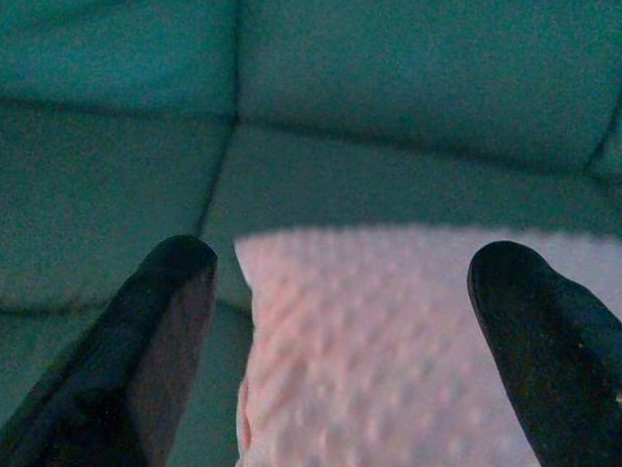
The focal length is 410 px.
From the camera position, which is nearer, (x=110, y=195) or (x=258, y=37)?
(x=110, y=195)

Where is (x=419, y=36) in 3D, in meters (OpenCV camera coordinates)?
(0.130, -0.233, 0.486)

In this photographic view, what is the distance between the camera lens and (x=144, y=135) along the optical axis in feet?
1.58

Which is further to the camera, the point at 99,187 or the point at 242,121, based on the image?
the point at 242,121

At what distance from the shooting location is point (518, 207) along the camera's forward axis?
1.538ft

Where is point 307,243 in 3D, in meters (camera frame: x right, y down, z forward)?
(-0.002, 0.007, 0.296)

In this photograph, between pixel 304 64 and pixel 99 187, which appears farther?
pixel 304 64

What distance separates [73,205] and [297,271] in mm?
266

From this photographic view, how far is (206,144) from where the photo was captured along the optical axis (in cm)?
49.2

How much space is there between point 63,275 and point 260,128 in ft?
0.90

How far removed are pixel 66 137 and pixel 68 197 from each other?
0.09 meters

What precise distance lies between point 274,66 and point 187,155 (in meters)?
0.16

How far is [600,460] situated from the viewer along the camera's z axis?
0.203 ft

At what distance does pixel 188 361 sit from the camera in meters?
0.08

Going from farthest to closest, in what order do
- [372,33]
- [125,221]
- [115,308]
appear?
[372,33] > [125,221] > [115,308]

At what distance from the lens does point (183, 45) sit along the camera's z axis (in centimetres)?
50.4

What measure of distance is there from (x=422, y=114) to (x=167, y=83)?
326mm

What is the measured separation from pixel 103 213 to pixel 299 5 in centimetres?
32.2

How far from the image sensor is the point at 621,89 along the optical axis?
1.696 feet

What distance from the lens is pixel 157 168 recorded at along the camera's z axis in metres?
0.46

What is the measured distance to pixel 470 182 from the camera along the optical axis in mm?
485

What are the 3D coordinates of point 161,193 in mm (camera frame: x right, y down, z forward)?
(-155, -41, 435)

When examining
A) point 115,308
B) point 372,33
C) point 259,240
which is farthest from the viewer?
point 372,33
